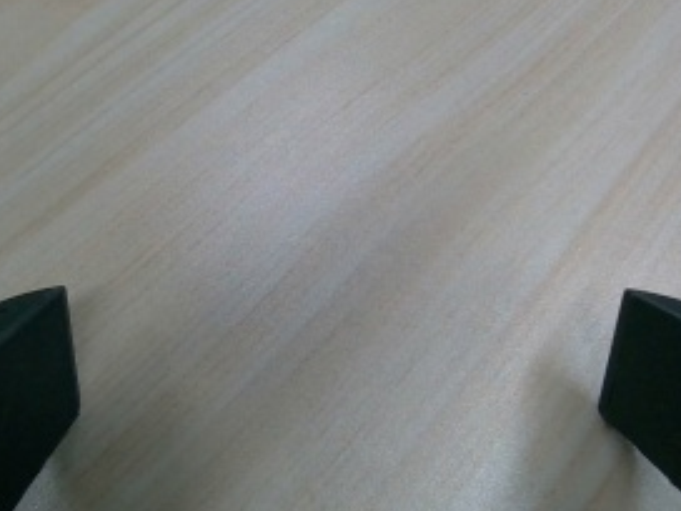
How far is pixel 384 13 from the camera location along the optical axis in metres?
0.145

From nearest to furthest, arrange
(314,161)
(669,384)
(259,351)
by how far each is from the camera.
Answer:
1. (669,384)
2. (259,351)
3. (314,161)

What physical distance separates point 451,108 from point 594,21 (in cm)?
5.1

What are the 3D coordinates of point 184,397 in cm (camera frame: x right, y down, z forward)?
(-2.8, 2.5, 9.4)

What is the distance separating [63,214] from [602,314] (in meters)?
0.110

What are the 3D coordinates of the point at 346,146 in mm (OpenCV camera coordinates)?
(1, -24, 124)

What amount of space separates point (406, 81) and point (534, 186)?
3.9cm

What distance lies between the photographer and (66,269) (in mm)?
104

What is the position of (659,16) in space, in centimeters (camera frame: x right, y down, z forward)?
(8.3, -6.2, 15.1)

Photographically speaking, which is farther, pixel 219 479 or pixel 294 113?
pixel 294 113

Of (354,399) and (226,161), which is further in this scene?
(226,161)

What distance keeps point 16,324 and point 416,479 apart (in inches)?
2.62

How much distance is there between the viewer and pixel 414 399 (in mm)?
98

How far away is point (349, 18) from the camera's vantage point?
0.470 ft

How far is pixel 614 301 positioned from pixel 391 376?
0.154ft

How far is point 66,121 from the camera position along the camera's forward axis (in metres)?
0.121

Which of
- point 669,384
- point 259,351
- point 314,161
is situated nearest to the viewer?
point 669,384

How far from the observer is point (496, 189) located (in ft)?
0.397

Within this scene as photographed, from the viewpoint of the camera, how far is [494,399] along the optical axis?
99 mm

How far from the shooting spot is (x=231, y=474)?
8.9cm

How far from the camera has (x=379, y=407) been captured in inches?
3.80

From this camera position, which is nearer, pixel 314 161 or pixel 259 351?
pixel 259 351

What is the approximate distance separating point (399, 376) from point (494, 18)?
0.330 ft
